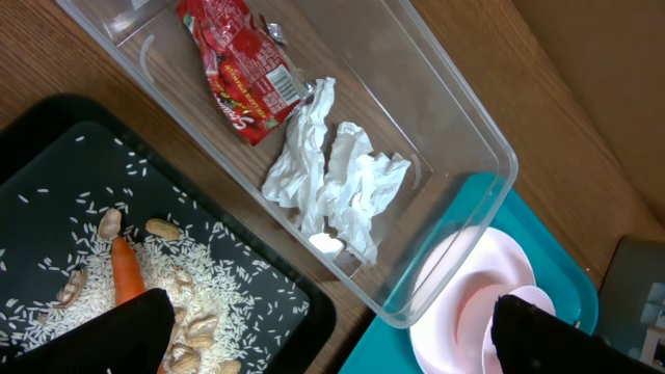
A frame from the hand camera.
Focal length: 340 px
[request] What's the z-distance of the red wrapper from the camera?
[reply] Depth: 28.1 cm.
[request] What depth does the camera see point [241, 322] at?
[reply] Roughly 29.5 cm.
